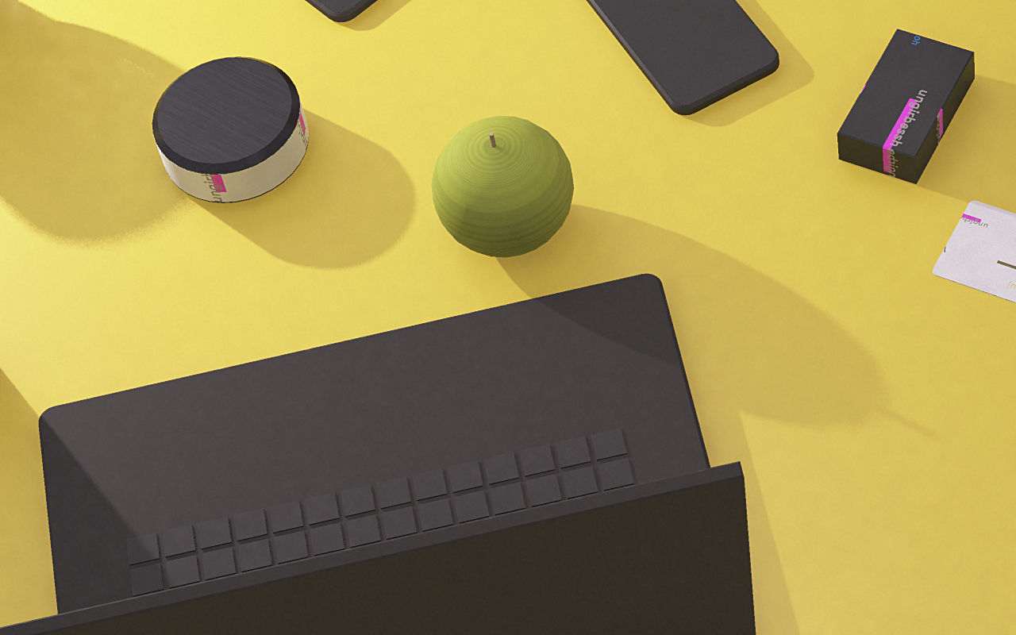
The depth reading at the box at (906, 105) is 1.6 metres.
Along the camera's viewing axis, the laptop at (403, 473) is 1.6 metres out.
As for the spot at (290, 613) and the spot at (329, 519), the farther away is the spot at (329, 519).
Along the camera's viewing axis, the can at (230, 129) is 1.7 metres out.
